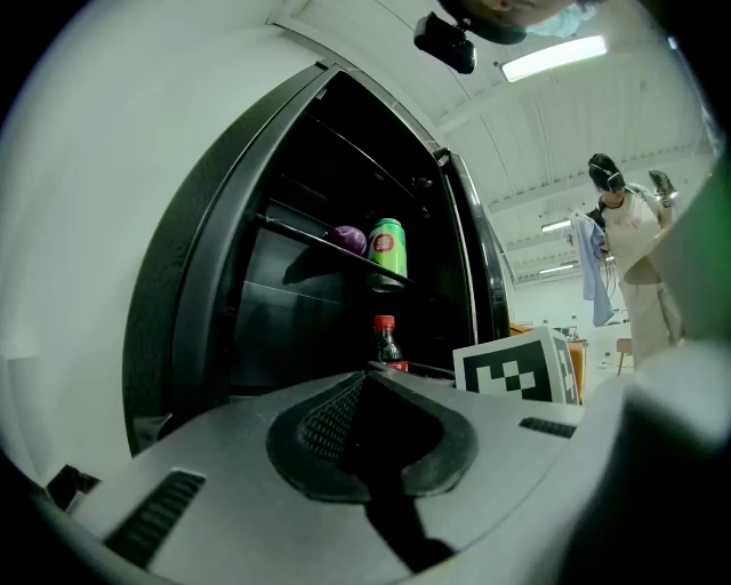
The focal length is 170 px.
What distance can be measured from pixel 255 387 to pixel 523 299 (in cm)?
736.2

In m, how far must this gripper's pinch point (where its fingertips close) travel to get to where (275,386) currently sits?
0.329

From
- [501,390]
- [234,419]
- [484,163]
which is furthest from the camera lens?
[484,163]

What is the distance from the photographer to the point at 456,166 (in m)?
0.343

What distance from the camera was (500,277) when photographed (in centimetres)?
25.8

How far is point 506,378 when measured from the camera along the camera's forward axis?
8.1 cm

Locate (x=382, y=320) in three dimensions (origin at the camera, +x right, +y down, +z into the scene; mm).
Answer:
(26, 44, 232)

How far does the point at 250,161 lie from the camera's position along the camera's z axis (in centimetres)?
7.5

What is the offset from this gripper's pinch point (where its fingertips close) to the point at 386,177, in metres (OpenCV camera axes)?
(0.035, -0.258, 0.176)

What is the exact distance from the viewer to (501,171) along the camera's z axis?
73.80 inches

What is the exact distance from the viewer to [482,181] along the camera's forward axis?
2.131 metres

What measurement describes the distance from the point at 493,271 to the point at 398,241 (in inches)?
7.08

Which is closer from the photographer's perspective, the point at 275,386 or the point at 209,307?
the point at 209,307

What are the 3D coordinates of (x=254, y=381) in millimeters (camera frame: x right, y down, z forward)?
(-224, 191, 296)

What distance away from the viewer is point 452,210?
32.5 centimetres

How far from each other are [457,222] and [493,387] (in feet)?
1.071

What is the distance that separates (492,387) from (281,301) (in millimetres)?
386

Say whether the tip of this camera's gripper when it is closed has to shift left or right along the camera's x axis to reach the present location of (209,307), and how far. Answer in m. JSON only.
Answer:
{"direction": "left", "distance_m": 0.073}

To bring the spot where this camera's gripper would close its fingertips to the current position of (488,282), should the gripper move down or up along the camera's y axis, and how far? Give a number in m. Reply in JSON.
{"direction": "up", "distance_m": 0.063}

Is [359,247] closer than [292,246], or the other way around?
[359,247]

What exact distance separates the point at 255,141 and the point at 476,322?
358 mm

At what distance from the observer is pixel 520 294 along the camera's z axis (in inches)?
193.48

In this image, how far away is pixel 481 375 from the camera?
9.2cm

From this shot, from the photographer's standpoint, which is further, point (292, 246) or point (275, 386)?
point (292, 246)

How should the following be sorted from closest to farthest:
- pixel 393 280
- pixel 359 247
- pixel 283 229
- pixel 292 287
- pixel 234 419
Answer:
pixel 234 419 → pixel 283 229 → pixel 359 247 → pixel 393 280 → pixel 292 287

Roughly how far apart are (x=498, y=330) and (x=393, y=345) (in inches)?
6.95

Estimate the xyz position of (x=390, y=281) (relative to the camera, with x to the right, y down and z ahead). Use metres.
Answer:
(0.039, -0.010, 0.250)
